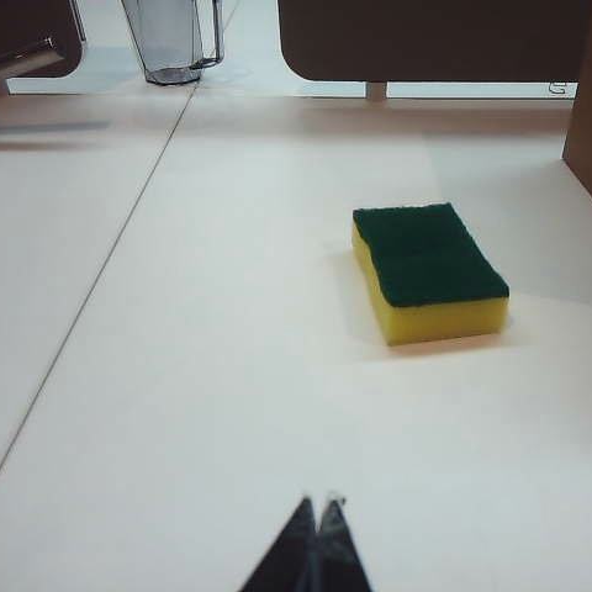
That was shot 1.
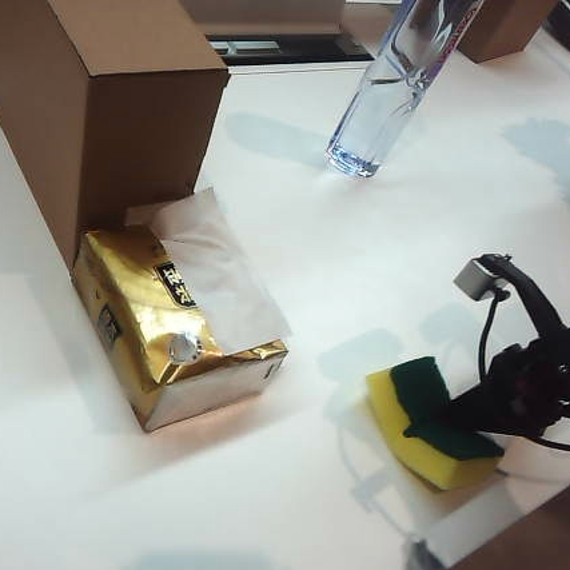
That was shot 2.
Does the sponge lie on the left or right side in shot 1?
Right.
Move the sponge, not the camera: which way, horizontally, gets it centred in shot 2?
Left.
